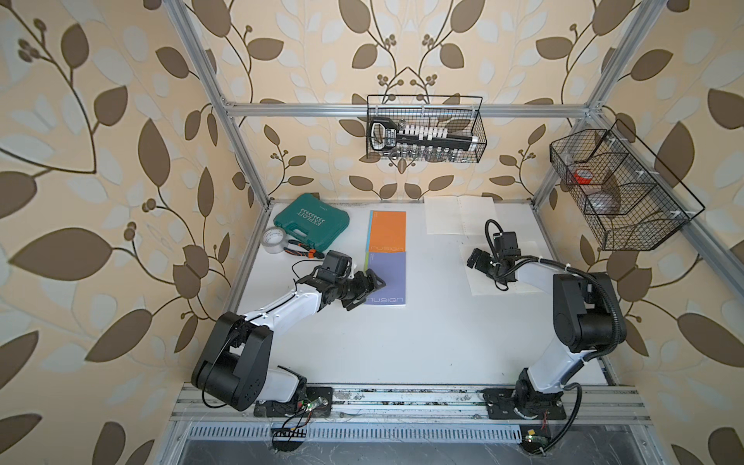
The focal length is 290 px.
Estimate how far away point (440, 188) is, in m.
1.214
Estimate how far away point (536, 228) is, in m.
1.142
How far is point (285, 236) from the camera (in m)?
1.083
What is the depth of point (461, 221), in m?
1.155
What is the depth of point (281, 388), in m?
0.597
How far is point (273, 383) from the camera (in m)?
0.554
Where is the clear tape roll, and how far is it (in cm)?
(274, 239), 110.3 cm
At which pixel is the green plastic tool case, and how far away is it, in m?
(307, 219), 1.106 m
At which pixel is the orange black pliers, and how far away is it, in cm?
(310, 253), 105.1 cm
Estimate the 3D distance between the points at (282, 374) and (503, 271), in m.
0.580
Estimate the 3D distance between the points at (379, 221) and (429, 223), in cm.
20.3
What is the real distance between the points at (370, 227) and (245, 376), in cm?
76.3
